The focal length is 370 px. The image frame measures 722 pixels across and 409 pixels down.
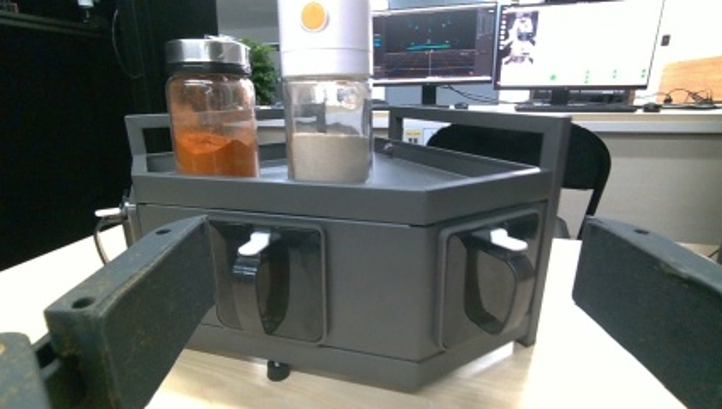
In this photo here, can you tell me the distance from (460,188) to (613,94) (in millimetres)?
1864

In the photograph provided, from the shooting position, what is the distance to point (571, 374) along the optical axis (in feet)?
0.758

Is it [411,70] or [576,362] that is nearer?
[576,362]

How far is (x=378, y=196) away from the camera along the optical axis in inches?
7.28

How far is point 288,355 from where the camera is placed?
0.779 ft

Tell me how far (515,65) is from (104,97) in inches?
68.77

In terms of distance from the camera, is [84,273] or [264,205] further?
[84,273]

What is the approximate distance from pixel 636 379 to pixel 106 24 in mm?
1813

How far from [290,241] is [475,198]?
102mm

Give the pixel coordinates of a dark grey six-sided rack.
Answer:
(375, 205)

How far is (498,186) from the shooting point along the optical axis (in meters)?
0.198

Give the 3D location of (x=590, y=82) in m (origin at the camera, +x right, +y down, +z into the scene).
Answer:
(0.998, -0.529, 1.600)

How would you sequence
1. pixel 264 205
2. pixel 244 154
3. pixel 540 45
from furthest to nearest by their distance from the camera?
1. pixel 540 45
2. pixel 244 154
3. pixel 264 205

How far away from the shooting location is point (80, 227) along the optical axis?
1.430m

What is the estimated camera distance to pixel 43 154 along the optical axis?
1.276 m

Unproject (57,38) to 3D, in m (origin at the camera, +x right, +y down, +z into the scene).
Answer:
(-1.060, -0.580, 1.286)

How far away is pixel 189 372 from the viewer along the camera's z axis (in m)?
0.247

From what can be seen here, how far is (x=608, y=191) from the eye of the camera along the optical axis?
1.469 meters
